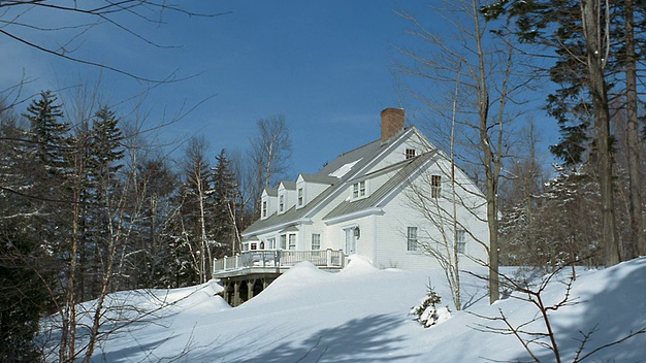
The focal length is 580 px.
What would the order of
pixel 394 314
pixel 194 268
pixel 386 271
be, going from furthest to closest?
pixel 194 268 → pixel 386 271 → pixel 394 314

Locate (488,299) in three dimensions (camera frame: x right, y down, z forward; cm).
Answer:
(436, 311, 1531)

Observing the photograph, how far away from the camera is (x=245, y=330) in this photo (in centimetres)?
1610

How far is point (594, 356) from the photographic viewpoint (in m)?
6.97

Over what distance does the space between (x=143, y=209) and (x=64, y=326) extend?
144cm

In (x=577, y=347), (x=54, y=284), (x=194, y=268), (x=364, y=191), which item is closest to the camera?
(x=54, y=284)

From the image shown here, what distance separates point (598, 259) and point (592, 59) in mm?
14805

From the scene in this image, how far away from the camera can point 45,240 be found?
5.49 meters

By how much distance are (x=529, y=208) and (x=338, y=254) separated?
11.5m

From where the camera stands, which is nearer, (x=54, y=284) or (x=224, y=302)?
(x=54, y=284)

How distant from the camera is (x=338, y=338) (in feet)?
45.3

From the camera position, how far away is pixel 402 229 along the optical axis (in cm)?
2565

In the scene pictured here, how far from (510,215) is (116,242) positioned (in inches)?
1257

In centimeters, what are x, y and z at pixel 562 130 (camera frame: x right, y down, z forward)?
(723, -154, 1752)

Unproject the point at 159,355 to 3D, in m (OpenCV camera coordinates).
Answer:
(-3.84, 4.08, 13.67)

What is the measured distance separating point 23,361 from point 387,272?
58.0ft

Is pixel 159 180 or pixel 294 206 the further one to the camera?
pixel 294 206

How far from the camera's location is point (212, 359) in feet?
41.9

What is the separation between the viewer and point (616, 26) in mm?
12413

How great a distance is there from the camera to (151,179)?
6.63 m

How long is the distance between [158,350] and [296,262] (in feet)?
38.2

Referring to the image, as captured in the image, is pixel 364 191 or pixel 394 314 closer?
pixel 394 314

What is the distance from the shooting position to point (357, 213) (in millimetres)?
25828
